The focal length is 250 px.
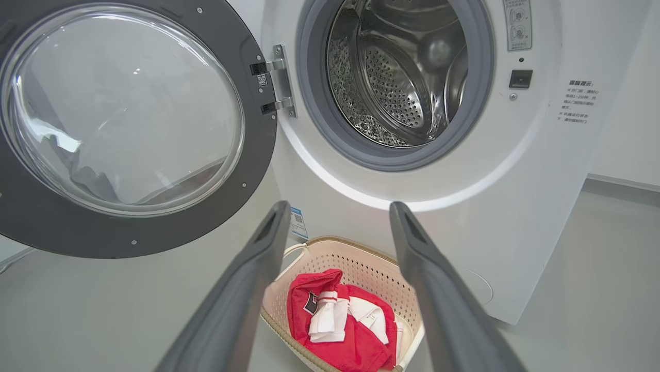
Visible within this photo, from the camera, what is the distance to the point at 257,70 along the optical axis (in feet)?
1.481

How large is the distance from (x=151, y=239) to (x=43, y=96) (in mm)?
239

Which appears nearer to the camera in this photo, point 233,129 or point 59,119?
point 59,119

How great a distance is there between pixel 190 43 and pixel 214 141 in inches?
5.74

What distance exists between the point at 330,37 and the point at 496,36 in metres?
0.290

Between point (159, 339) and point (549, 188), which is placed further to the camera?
point (159, 339)

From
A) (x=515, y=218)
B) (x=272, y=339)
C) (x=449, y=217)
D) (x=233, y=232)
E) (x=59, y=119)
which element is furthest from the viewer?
(x=233, y=232)

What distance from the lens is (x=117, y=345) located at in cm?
55.5

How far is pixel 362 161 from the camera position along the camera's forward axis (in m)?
0.499

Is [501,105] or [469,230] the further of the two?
[469,230]

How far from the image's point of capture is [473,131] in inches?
14.21

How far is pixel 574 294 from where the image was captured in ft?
1.753

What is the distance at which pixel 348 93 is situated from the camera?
71.9cm

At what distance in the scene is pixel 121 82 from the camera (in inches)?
12.52

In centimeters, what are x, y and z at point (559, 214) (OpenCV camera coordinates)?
(31.1, 3.9, 33.0)

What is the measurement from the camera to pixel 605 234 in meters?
0.658

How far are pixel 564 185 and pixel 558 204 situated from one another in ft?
0.099

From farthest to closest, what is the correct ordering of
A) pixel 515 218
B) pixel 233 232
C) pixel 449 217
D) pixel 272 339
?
pixel 233 232, pixel 272 339, pixel 449 217, pixel 515 218

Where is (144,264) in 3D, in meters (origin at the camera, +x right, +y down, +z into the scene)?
(-0.568, 0.247, 0.778)

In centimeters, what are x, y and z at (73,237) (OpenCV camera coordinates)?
(-34.9, 7.2, 33.7)

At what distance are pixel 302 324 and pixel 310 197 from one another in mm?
281

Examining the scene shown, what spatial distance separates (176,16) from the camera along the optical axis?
1.130 ft

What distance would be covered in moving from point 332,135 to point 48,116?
407mm
